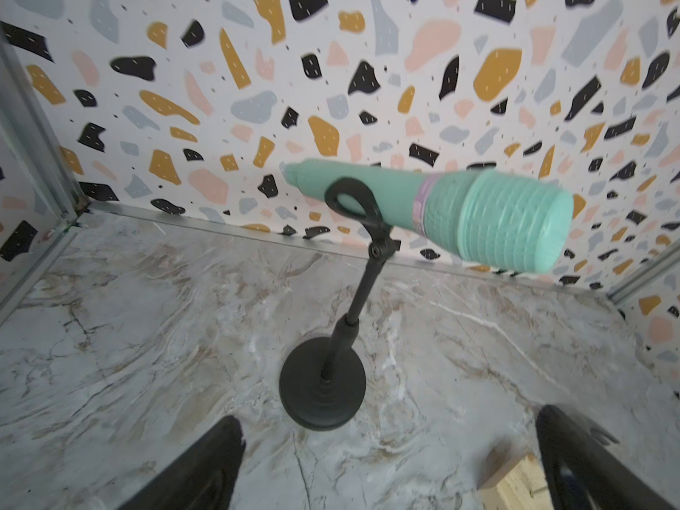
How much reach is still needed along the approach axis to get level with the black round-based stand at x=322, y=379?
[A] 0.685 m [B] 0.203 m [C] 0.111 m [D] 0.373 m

B

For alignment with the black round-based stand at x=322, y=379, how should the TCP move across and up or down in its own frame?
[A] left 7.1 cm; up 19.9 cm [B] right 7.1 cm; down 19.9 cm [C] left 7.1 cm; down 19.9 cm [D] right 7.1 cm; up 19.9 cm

C

